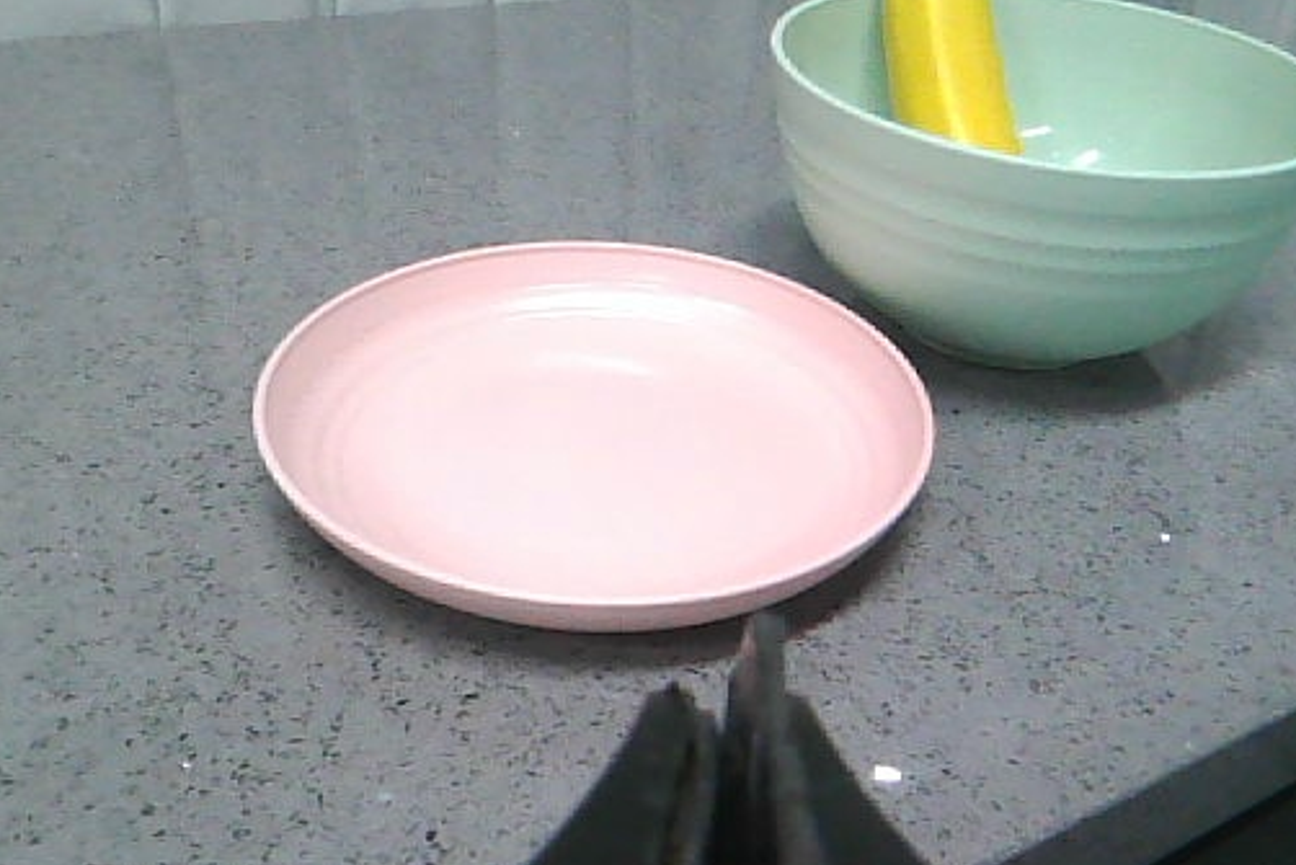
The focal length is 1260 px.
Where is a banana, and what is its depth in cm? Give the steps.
Position in the image: (946, 68)
Endpoints: (886, 58), (994, 35)
Size in pixels = √((994 − 886)² + (58 − 35)²) = 110 px
Real size ≈ 4.1 cm
Distance = focal length × real size ÷ size in pixels = 1260 × 4.1 ÷ 110 = 47.0 cm
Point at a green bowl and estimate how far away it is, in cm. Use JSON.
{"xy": [1181, 140], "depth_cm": 50.2}
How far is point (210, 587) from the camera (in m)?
0.330
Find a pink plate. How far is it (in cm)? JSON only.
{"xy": [548, 435], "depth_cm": 39.3}
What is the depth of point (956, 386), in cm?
44.6
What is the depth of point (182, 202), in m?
0.518
